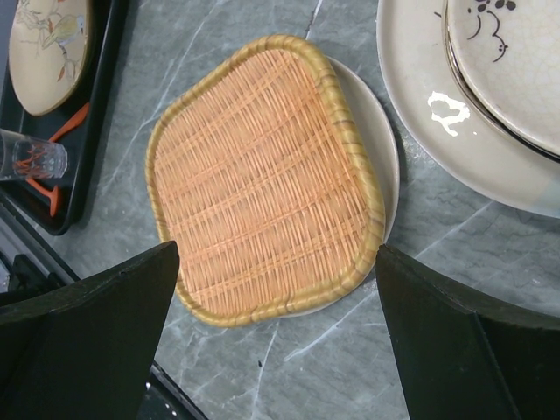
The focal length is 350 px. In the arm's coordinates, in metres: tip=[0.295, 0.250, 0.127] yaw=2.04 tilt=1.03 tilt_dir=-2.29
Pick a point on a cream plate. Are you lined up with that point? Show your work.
Cream plate: pixel (516, 61)
Going straight down, the gripper lands at: (349, 241)
Offset right in the image ≈ 0.091 m
Offset up in the image ≈ 0.077 m
Image right, in the arm's axes = (cos(yaw), sin(yaw)) = (cos(2.04), sin(2.04)) = (-0.452, 0.892)
Image up, in the arm's axes = (-sin(yaw), cos(yaw)) = (-0.892, -0.452)
Move = offset right × image right + offset up × image up = 0.091 × (-0.452, 0.892) + 0.077 × (-0.892, -0.452) = (-0.110, 0.046) m
New position = tip + move = (0.295, 0.250) + (-0.110, 0.046) = (0.185, 0.296) m
Distance to move = √((-0.110)² + 0.046²) = 0.119 m
Lined up (within 0.02 m)? 0.119 ≥ 0.02, so no
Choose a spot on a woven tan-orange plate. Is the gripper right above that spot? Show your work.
Woven tan-orange plate: pixel (262, 227)
Going straight down, the gripper lands at: (349, 241)
Offset right in the image ≈ -0.073 m
Offset up in the image ≈ 0.008 m
Image right, in the arm's axes = (cos(yaw), sin(yaw)) = (cos(2.04), sin(2.04)) = (-0.452, 0.892)
Image up, in the arm's axes = (-sin(yaw), cos(yaw)) = (-0.892, -0.452)
Move = offset right × image right + offset up × image up = -0.073 × (-0.452, 0.892) + 0.008 × (-0.892, -0.452) = (0.026, -0.069) m
New position = tip + move = (0.295, 0.250) + (0.026, -0.069) = (0.321, 0.181) m
Distance to move = √(0.026² + (-0.069)²) = 0.074 m
Lined up (within 0.02 m)? 0.074 ≥ 0.02, so no
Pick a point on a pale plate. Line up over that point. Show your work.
Pale plate: pixel (383, 148)
Going straight down, the gripper lands at: (349, 241)
Offset right in the image ≈ 0.017 m
Offset up in the image ≈ 0.062 m
Image right, in the arm's axes = (cos(yaw), sin(yaw)) = (cos(2.04), sin(2.04)) = (-0.452, 0.892)
Image up, in the arm's axes = (-sin(yaw), cos(yaw)) = (-0.892, -0.452)
Move = offset right × image right + offset up × image up = 0.017 × (-0.452, 0.892) + 0.062 × (-0.892, -0.452) = (-0.063, -0.013) m
New position = tip + move = (0.295, 0.250) + (-0.063, -0.013) = (0.232, 0.237) m
Distance to move = √((-0.063)² + (-0.013)²) = 0.064 m
Lined up to begin with (within 0.02 m)? 0.064 ≥ 0.02, so no
